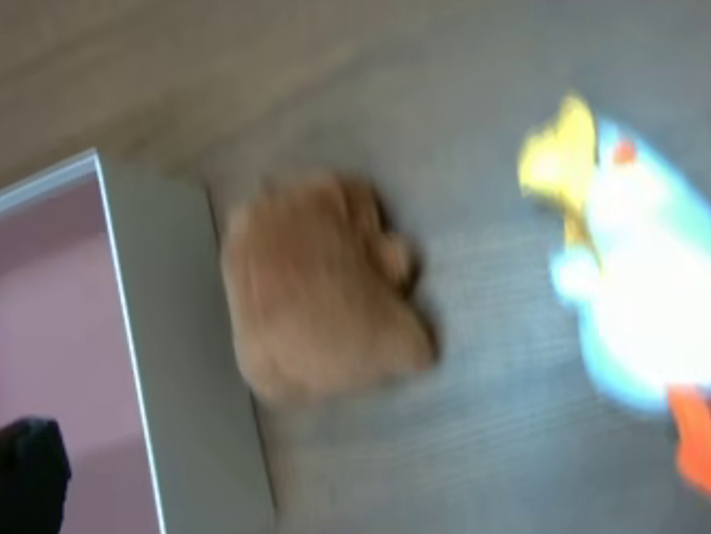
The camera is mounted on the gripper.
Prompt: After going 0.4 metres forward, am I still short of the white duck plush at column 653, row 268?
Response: Nope.

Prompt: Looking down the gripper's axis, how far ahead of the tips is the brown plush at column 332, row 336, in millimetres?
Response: 178 millimetres.

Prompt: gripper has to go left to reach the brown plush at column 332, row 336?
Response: Yep.

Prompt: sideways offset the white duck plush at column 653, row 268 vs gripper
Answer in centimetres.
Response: Right by 11.1 centimetres.

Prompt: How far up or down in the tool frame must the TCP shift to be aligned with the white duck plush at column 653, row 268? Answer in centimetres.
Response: Down by 7.4 centimetres.

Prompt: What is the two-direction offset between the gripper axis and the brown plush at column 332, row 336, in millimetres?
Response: Left by 24 millimetres and down by 106 millimetres.

